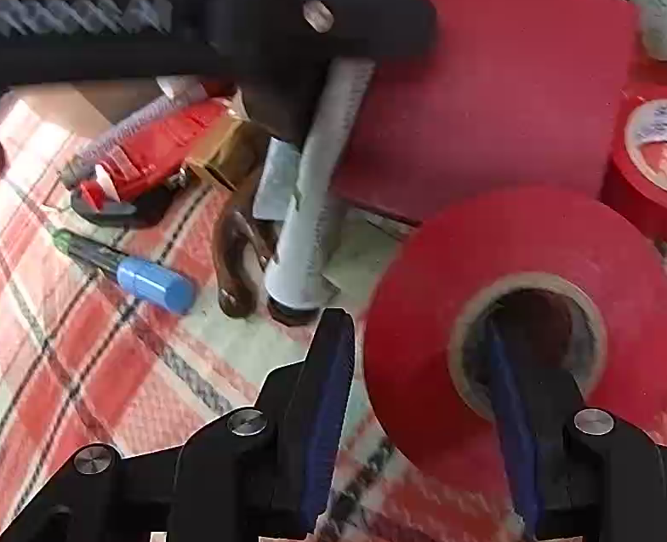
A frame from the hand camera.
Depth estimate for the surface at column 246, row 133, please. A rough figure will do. The distance from the camera to the surface at column 246, row 133 is 22 cm.
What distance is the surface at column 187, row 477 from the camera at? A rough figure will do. Measured from the camera, the surface at column 187, row 477 is 7 cm away.
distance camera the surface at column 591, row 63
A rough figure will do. Along the camera's viewing axis, the surface at column 591, row 63 is 12 cm out.
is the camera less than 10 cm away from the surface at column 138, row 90 no
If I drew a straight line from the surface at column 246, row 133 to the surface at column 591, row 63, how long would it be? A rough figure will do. In the real scene, the surface at column 246, row 133 and the surface at column 591, row 63 are separated by 15 cm, point to point.
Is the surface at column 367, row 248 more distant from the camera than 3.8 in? yes
